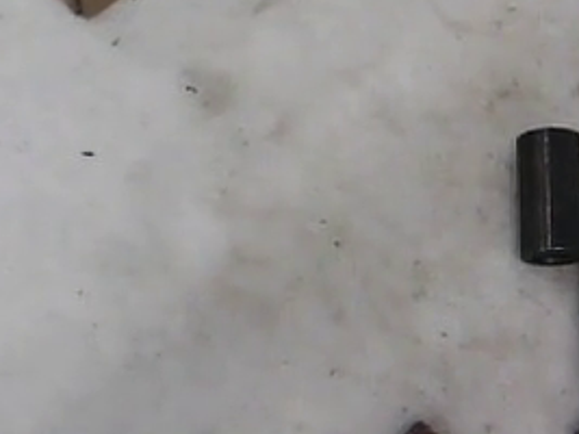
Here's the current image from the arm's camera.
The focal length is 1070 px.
Prompt: Tell me if point (x=335, y=419) is beyond 400 millimeters from the camera.
Response: nope

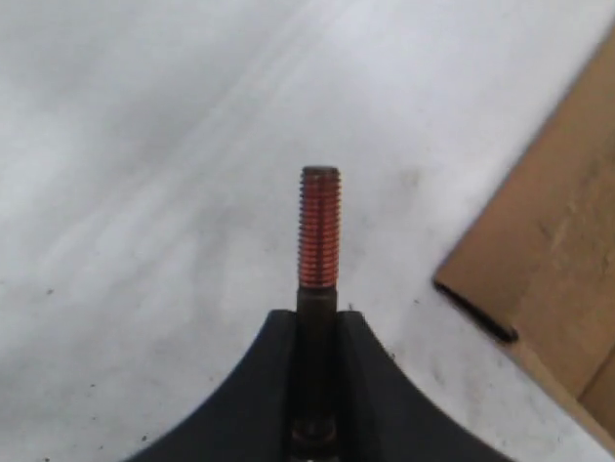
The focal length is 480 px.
Prompt: Tell me if point (x=558, y=173) is beyond 300 millimeters from the camera.
Response: nope

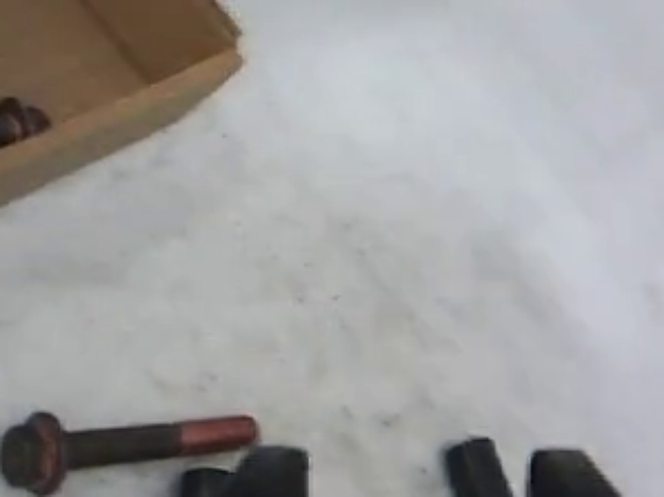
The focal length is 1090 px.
Prompt: Tell me if point (x=463, y=305) is beyond 260 millimeters from the camera.
Response: yep

